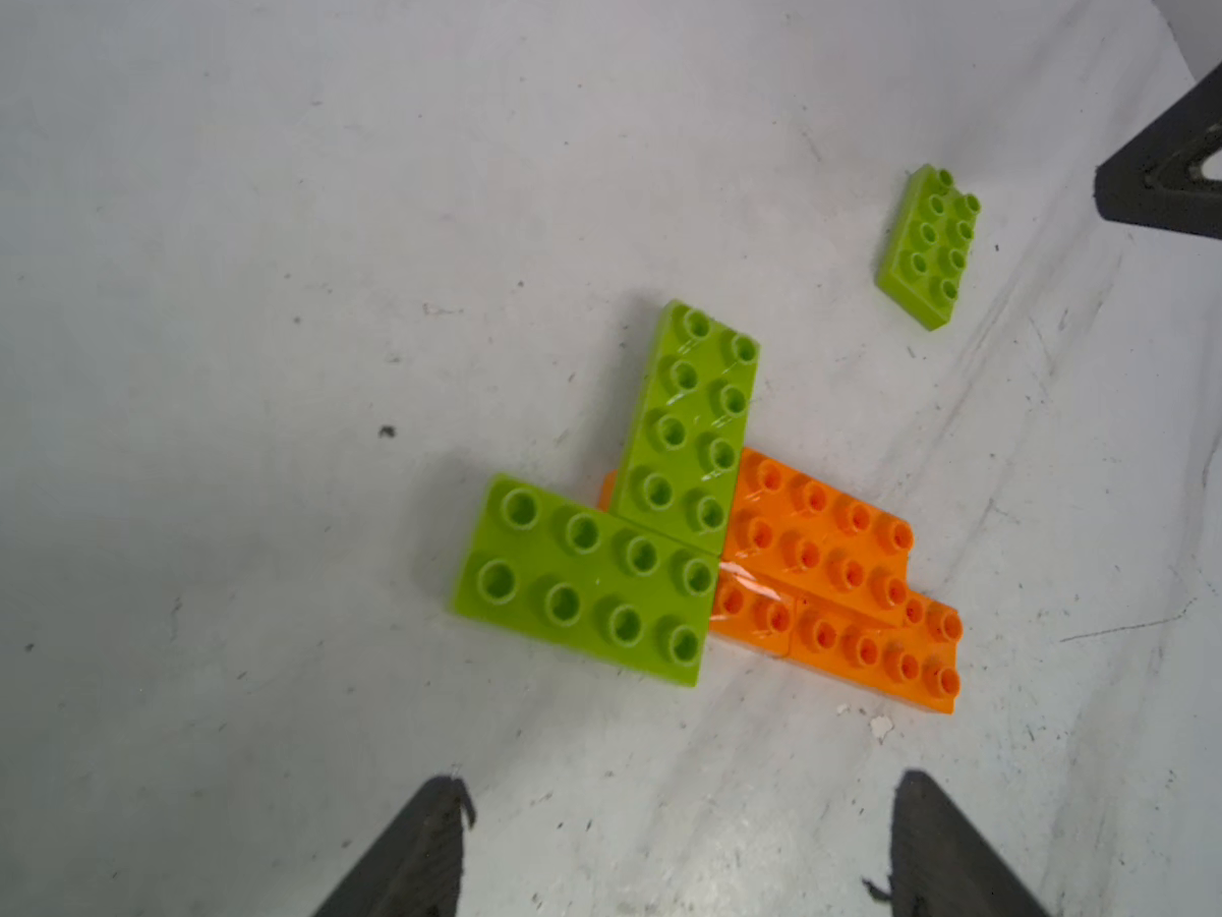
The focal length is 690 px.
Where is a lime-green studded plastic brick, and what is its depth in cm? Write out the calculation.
Pixel: (573, 577)
Opposite edges: (472, 540), (708, 617)
Apparent size = √((708 - 472)² + (617 - 540)²) = 248 px
Actual size ≈ 6.2 cm
Distance = focal length · actual size / apparent size = 690 · 6.2 / 248 = 17.2 cm
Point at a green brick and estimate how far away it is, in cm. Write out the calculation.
Pixel: (689, 424)
Opposite edges: (664, 533), (716, 322)
Apparent size = √((716 - 664)² + (533 - 322)²) = 217 px
Actual size ≈ 6.0 cm
Distance = focal length · actual size / apparent size = 690 · 6.0 / 217 = 19.1 cm
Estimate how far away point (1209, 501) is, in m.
0.33
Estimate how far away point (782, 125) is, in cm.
26.4
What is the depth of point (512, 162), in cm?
20.6
